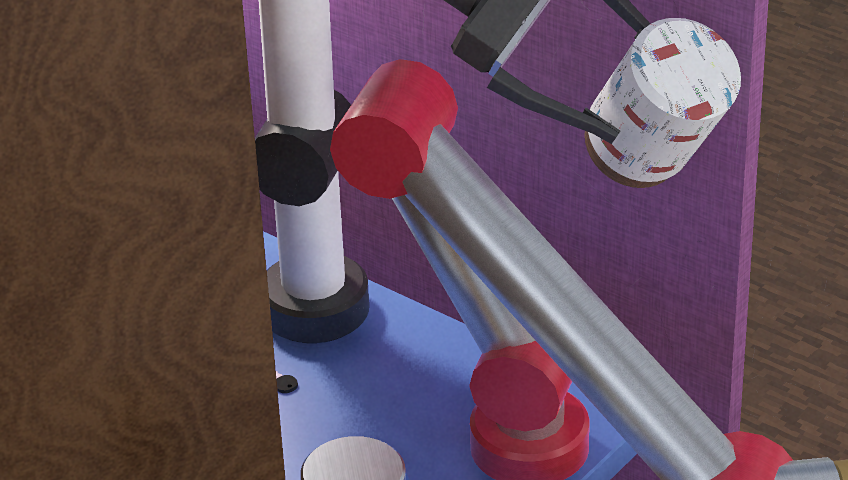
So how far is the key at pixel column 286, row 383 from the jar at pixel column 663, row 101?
0.43 metres
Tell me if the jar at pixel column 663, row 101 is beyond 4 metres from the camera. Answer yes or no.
no
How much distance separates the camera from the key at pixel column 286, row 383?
1.93 metres
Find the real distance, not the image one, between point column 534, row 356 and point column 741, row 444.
0.20 metres
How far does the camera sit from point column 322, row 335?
1.97 metres
